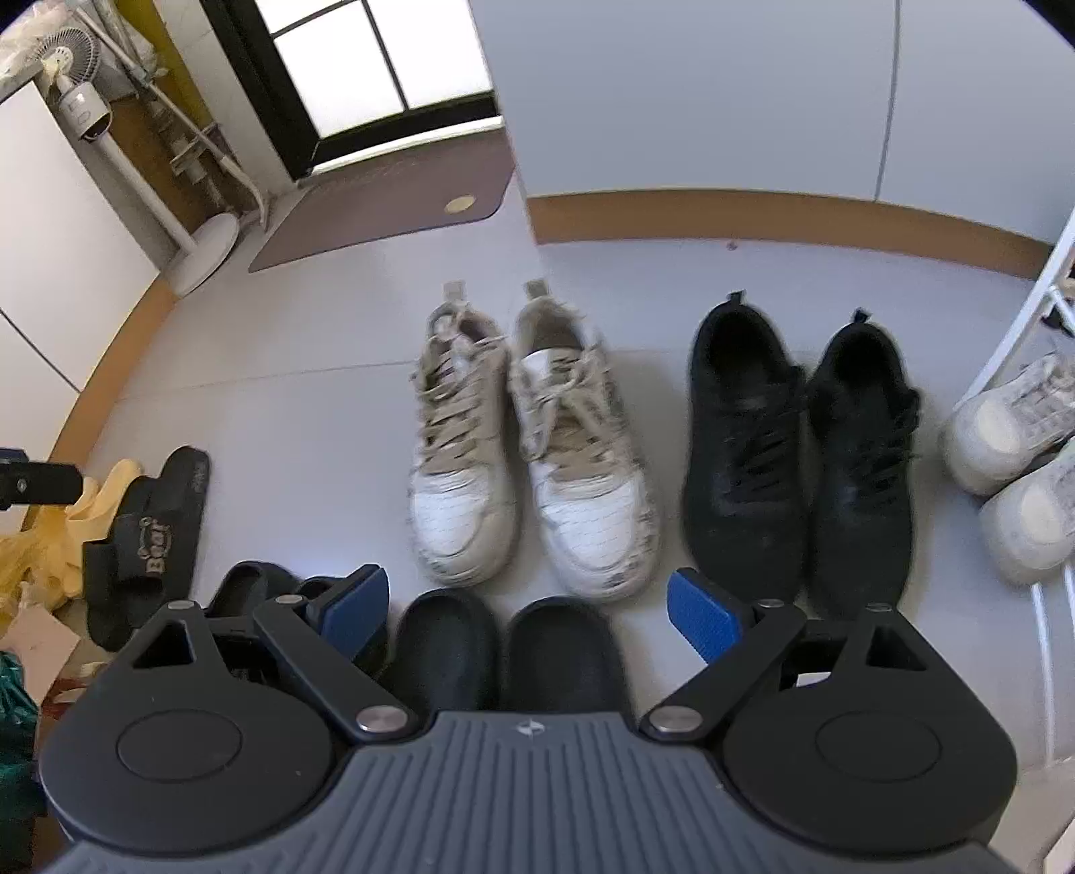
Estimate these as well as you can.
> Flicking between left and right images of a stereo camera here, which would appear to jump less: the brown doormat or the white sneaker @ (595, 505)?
the brown doormat
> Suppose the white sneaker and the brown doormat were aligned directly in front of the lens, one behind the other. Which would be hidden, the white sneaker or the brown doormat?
the brown doormat
